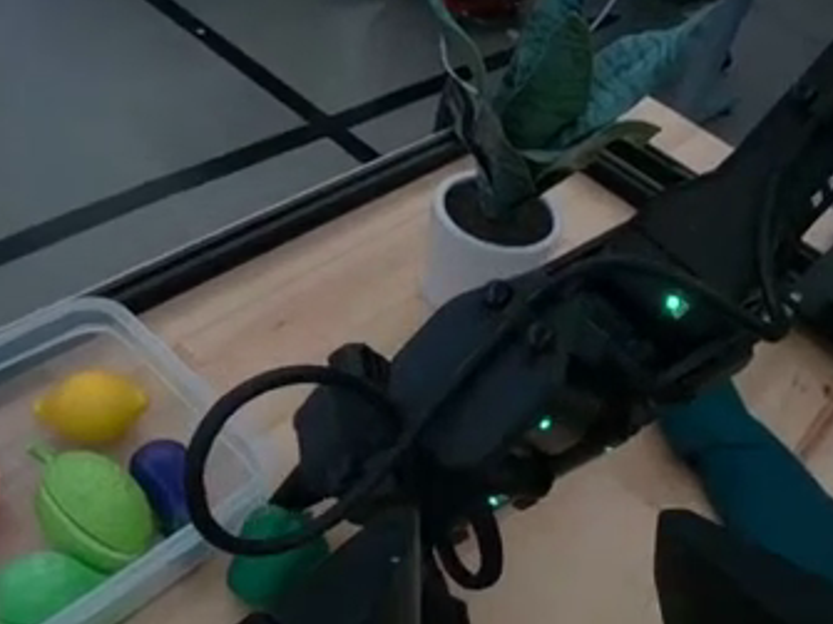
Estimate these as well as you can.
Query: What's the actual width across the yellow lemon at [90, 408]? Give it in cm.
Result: 4.7
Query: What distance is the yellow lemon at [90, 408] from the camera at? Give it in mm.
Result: 454
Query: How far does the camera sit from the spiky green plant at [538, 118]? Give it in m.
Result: 0.501
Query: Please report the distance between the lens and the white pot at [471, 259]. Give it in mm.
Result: 568
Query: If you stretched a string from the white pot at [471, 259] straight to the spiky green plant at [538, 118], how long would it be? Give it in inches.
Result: 4.3
